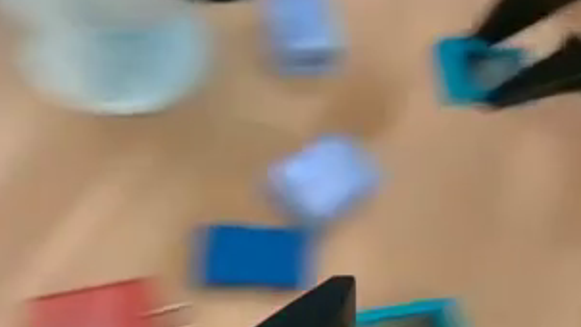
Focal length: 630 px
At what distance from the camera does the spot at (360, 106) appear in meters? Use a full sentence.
Measured from the camera, the spot at (360, 106) is 0.453 m away.
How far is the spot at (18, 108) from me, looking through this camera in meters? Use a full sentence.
From the lens, the spot at (18, 108) is about 0.416 m away.
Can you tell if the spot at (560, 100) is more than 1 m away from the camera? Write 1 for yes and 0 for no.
0
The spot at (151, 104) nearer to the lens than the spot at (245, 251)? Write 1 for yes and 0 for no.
0
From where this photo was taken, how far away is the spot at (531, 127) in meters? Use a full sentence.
The depth of the spot at (531, 127) is 0.463 m.
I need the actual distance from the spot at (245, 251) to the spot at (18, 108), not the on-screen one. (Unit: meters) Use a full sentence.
Between the spot at (245, 251) and the spot at (18, 108), the distance is 0.168 m.
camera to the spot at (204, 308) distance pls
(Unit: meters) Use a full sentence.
From the look of it, the spot at (204, 308) is 0.357 m from the camera.
